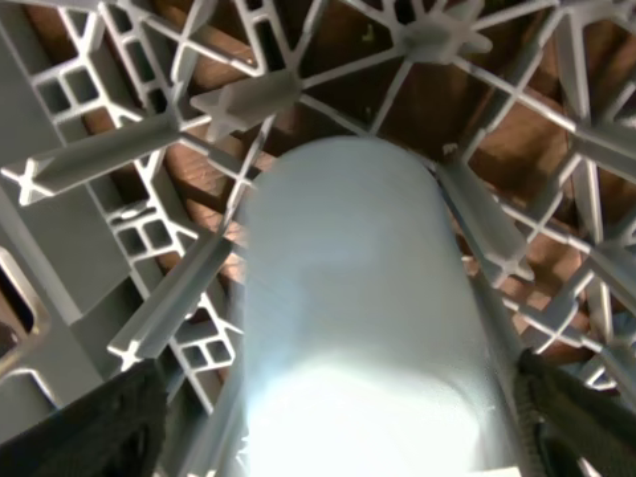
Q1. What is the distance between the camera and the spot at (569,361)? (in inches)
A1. Roughly 8.3 in

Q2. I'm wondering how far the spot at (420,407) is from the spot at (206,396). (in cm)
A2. Roughly 17.3 cm

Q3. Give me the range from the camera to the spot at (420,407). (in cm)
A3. Roughly 8.7 cm

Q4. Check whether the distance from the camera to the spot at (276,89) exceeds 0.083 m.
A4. Yes

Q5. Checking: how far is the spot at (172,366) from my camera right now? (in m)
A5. Roughly 0.220 m

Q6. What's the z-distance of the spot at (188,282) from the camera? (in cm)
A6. Roughly 15.2 cm

